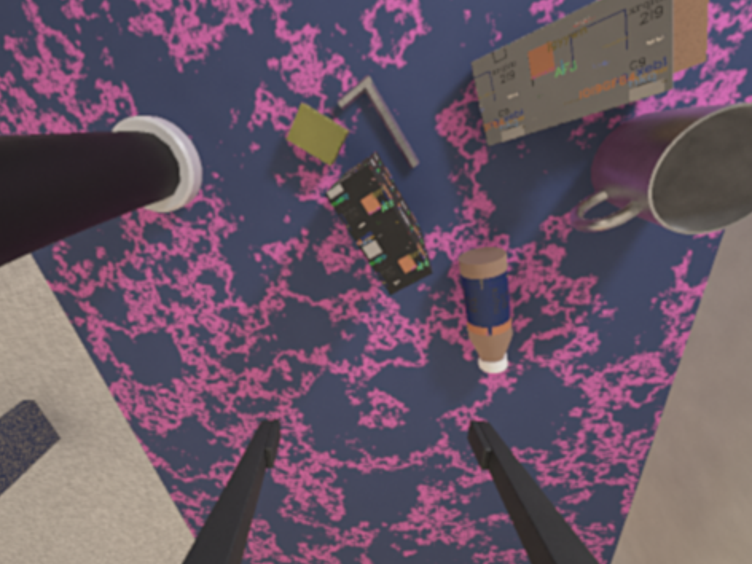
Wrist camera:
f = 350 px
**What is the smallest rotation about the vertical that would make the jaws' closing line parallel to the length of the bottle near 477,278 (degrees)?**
75

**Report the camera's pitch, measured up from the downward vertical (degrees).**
24

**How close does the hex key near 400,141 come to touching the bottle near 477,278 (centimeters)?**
10.0

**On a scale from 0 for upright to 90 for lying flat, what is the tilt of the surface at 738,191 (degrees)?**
1

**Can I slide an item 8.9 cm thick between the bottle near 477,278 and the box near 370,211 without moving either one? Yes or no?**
No

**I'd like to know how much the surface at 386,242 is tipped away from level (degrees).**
0

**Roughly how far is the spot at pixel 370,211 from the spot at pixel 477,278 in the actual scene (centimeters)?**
15.0

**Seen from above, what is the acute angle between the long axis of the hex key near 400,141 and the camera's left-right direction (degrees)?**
56

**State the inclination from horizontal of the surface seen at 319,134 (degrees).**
0

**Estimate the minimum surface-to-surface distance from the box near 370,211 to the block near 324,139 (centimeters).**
1.4

